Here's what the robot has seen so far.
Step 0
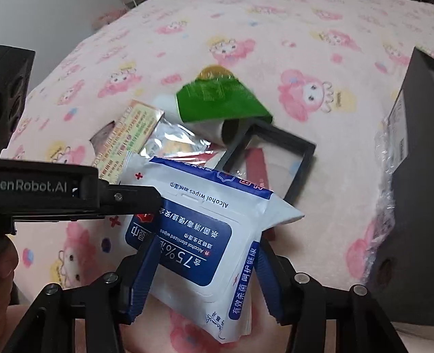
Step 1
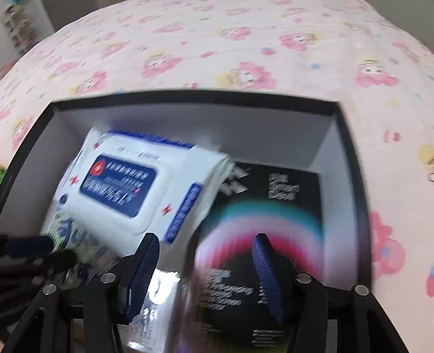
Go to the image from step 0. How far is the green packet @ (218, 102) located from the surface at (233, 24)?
approx. 11.6 in
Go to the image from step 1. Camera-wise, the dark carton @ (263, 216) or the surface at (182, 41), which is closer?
the dark carton @ (263, 216)
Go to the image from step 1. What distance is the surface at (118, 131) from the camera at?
approx. 7.9 in
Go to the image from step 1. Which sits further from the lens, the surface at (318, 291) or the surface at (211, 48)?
the surface at (211, 48)
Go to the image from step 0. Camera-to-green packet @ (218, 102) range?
approx. 7.7 in
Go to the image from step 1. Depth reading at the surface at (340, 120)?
approx. 5.6 in
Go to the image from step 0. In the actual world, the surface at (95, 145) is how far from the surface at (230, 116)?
approx. 7.5 in
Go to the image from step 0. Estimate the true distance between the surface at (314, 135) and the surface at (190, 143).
approx. 5.0 in
